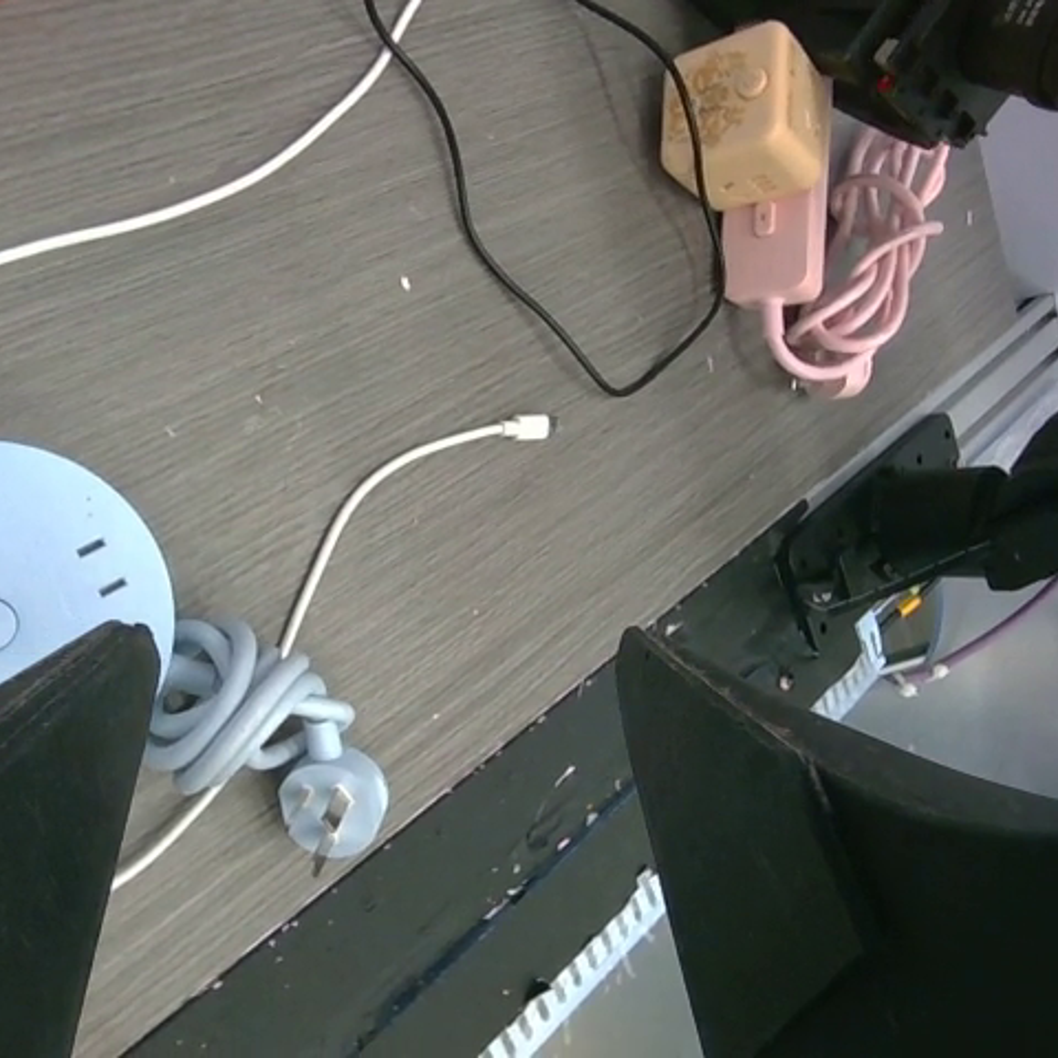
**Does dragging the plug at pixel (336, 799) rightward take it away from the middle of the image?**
No.

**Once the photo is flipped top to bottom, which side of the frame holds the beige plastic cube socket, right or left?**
Right.

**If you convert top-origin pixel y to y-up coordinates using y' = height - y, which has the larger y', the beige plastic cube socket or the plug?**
The beige plastic cube socket.

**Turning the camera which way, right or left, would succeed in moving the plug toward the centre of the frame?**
Left.

